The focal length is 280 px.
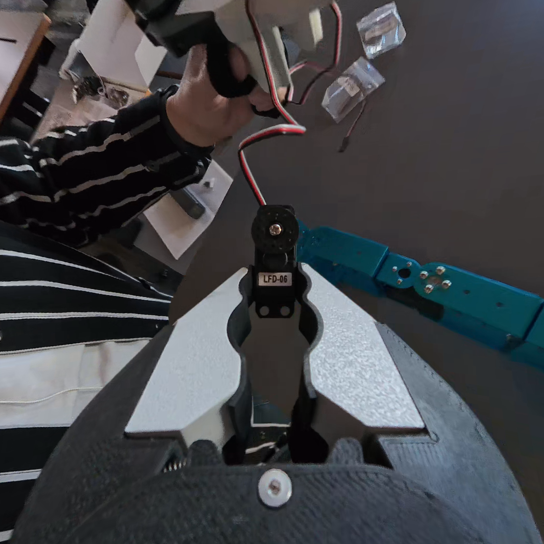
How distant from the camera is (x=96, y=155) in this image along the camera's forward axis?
1.090 feet

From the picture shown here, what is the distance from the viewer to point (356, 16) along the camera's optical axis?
1.125 feet

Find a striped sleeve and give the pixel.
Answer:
[71, 174]

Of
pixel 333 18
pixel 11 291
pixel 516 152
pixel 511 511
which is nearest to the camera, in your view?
pixel 511 511

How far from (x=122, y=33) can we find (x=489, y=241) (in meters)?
1.405

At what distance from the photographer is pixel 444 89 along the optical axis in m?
0.278

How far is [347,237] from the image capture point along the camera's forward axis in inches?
8.61

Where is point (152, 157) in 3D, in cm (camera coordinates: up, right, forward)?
(12.1, -12.9, 31.7)

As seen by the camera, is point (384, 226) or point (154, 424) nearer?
point (154, 424)

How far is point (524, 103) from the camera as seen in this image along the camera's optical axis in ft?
0.807

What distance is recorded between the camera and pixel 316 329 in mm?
93

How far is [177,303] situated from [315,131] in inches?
10.15

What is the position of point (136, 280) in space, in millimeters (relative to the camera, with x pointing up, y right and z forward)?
(-15, -189, 398)

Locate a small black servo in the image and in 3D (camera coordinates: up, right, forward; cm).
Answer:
(273,232), at (1.6, 0.1, 12.2)

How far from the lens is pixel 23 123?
5.684 feet

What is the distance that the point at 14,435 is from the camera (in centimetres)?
20.7

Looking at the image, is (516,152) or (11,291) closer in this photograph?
(516,152)

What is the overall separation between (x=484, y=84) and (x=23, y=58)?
2066 mm

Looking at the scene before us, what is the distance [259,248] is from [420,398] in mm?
81
